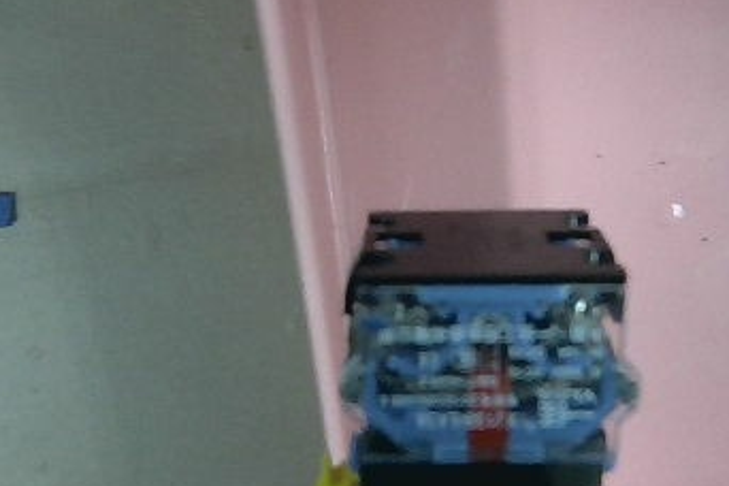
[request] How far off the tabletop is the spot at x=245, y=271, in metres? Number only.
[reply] 0.000
